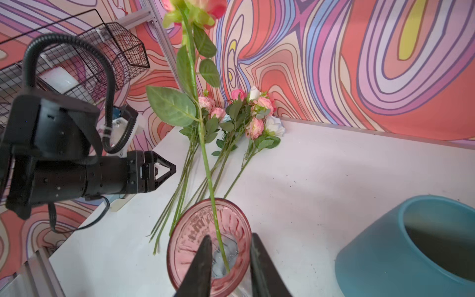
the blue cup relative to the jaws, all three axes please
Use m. 0.153 to the right, 0.051 down, 0.026 forward
